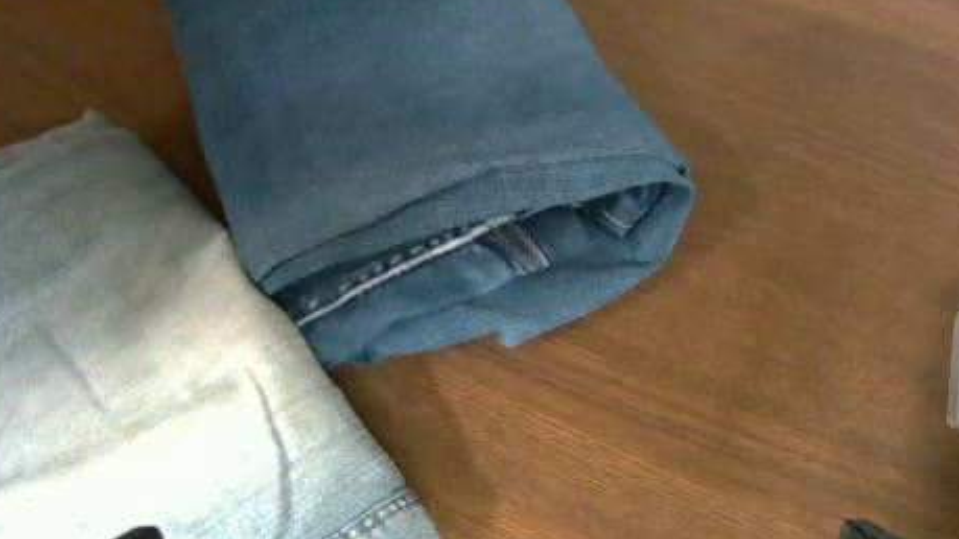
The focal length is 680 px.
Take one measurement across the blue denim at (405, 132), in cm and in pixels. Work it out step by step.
Actual size ≈ 18.3 cm
Edges: (216, 181), (615, 80)
Size in pixels = sqrt((615 - 216)^2 + (181 - 80)^2) = 412 px
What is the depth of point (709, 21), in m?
0.388
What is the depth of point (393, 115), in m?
0.292
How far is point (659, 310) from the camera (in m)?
0.320
